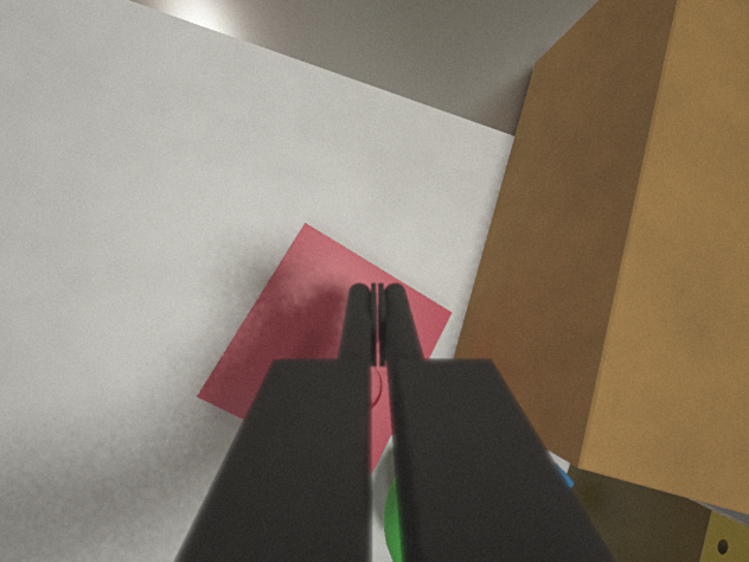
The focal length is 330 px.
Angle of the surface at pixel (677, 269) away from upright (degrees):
90
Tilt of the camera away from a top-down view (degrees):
14
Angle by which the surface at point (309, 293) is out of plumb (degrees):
90
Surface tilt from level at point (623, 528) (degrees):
90
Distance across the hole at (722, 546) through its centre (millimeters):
7
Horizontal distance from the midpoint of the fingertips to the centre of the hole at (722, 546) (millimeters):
209
